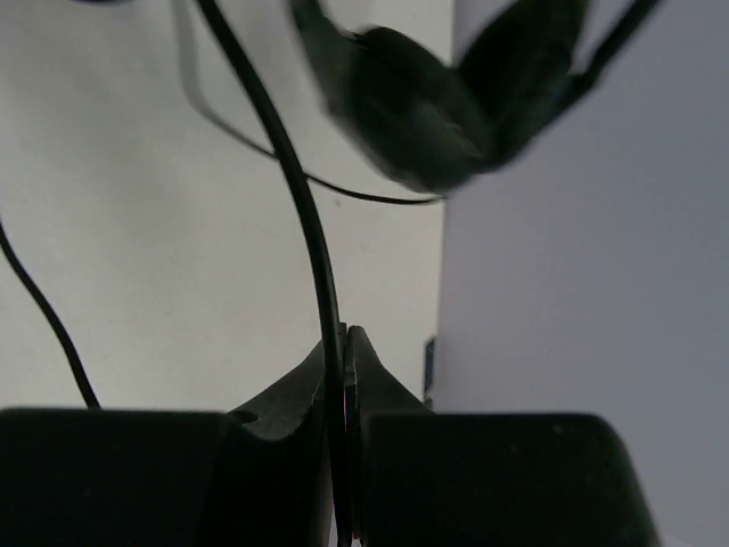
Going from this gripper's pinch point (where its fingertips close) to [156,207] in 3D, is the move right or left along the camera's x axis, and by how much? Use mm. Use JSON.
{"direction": "left", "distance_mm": 135}

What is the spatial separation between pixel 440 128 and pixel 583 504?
0.612ft

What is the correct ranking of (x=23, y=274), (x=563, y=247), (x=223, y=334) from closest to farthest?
1. (x=23, y=274)
2. (x=223, y=334)
3. (x=563, y=247)

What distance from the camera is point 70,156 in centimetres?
25.2

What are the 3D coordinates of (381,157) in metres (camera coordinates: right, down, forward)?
(0.008, -0.058, 0.210)

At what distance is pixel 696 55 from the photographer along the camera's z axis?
1.352 feet

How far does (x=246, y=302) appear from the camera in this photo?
385 mm

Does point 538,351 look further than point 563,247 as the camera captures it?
Yes

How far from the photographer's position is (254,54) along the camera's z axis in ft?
1.07

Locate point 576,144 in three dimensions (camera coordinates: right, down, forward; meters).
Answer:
(0.240, -0.154, 0.500)

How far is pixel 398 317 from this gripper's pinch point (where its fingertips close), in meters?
0.46

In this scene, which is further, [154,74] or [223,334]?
[223,334]

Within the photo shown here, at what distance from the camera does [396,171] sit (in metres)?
0.21

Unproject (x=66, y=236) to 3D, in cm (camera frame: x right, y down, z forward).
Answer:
(-17.7, -2.6, 26.2)

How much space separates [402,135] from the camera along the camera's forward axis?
19.6cm

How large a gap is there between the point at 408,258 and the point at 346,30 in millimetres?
279

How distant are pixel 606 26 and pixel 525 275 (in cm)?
29.3

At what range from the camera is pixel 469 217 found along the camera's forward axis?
61.7cm

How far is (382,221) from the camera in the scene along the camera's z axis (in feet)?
1.68

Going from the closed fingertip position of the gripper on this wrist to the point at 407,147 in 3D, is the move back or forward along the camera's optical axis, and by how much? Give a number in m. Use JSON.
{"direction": "forward", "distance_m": 0.052}

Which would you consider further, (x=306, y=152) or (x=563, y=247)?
(x=563, y=247)

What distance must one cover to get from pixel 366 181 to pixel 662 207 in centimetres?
31.8

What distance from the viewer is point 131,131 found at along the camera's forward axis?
0.901 ft

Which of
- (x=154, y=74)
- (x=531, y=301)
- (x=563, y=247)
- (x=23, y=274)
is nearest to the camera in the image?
(x=23, y=274)

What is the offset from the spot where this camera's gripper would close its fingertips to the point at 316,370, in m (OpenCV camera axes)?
(-0.004, 0.004, -0.050)

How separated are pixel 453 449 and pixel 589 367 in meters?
0.64

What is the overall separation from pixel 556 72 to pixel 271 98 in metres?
0.21
